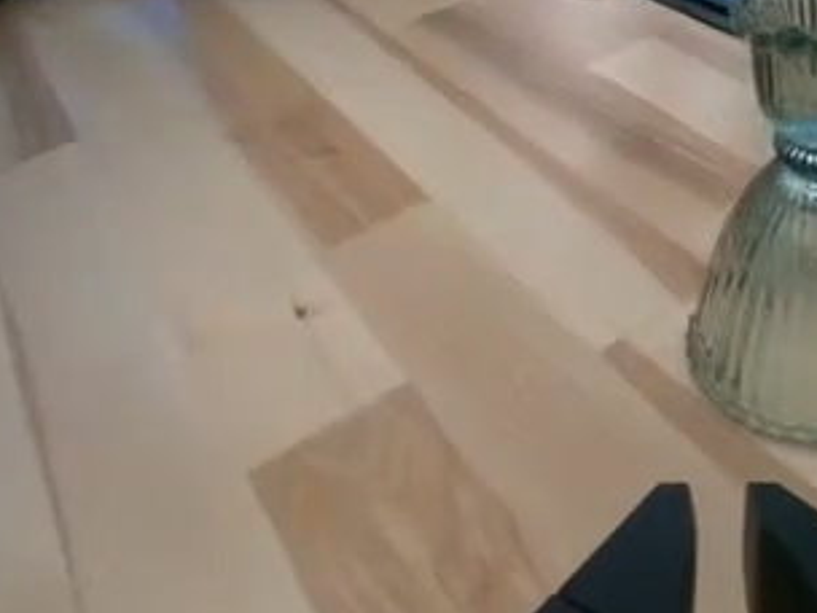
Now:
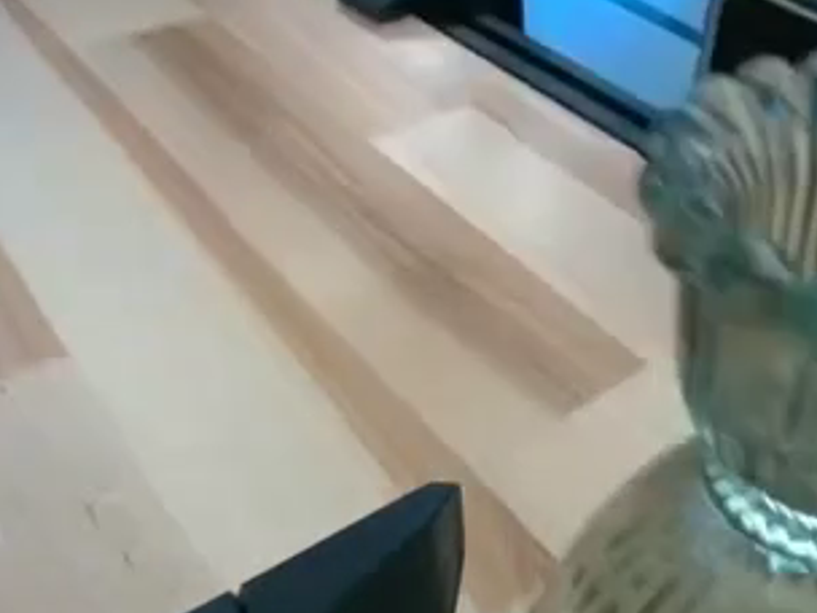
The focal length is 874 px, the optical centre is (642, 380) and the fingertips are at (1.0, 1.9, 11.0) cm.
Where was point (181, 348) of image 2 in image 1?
[494, 192]
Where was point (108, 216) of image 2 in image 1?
[436, 127]
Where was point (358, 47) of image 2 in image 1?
[571, 5]
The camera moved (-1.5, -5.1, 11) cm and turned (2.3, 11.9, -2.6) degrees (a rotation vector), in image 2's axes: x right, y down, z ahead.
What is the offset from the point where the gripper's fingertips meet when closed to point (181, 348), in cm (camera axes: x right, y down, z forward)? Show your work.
Same point in image 1: (494, 192)
Lens distortion: small
With the camera's turn undone = (494, 192) rotated by (-2.3, -11.9, 2.6) degrees = (308, 208)
Disparity in y = 208 - 348 = -140 px
Pixels from centre = 208 - 380 = -172 px
Depth = (focal length * move down - pixels from centre * move ahead) / disparity = (874 * (-5.1) - (-172) * 11) / (-140) = (-4457.4 - (-1892)) / (-140) = -2565.4 / (-140) = 18.3 cm
Right of the camera = (x - centre x) * depth / focal length = (181 - 642) * 18.3 / 874 = -9.7 cm
Down from the camera = (y - centre y) * depth / focal length = (348 - 380) * 18.3 / 874 = -0.7 cm
Offset = (right, down, depth) - fingertips = (-9.7, -0.7, 18.3) - (1.0, 1.9, 11.0) = (-10.7, -2.6, 7.3) cm
Between the fingers? no
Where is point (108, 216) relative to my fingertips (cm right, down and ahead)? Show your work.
Same point in image 1: (436, 127)
Lens distortion: small
With the camera's turn undone = (436, 127) rotated by (-2.3, -11.9, 2.6) degrees = (247, 134)
Disparity in x = 247 - 108 = 139 px
Pixels from centre = 247 - 642 = -395 px
Depth = (focal length * move right - pixels from centre * move ahead) / disparity = (874 * (-1.5) - (-395) * 11) / 139 = (-1311 - (-4345)) / 139 = 3034 / 139 = 21.8 cm
Right of the camera ~ -13.5 cm
Down from the camera ~ -4.1 cm
Offset = (right, down, depth) - fingertips = (-13.5, -4.1, 21.8) - (1.0, 1.9, 11.0) = (-14.5, -6.0, 10.8) cm
Between the fingers? no
